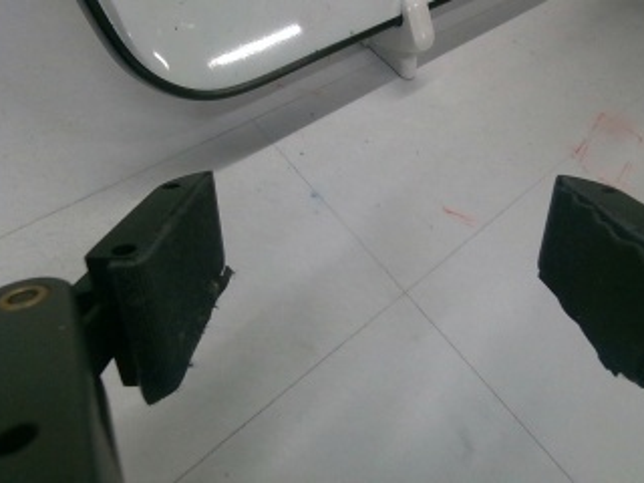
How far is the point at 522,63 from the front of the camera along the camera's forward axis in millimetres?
222

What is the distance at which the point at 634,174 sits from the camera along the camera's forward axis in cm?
19.6

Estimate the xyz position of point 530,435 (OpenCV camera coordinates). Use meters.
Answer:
(0.066, 0.062, 0.133)

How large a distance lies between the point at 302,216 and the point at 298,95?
0.06 m

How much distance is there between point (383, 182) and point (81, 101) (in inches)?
4.71

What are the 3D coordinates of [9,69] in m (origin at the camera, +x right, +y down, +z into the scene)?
(-0.119, -0.066, 0.174)

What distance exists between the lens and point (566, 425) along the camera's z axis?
136 mm

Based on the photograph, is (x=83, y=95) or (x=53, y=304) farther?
(x=83, y=95)

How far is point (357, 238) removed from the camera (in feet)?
0.52

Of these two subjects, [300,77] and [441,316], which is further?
[300,77]

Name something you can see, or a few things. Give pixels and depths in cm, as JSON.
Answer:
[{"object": "board", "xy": [232, 39], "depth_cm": 14.4}]

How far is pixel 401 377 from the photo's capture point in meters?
0.14

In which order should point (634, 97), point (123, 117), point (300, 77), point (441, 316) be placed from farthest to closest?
point (634, 97), point (300, 77), point (123, 117), point (441, 316)

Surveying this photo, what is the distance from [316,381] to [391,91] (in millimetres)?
133

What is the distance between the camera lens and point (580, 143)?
20.0 cm

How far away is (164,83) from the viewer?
137 mm

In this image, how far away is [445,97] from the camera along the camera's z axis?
201 millimetres
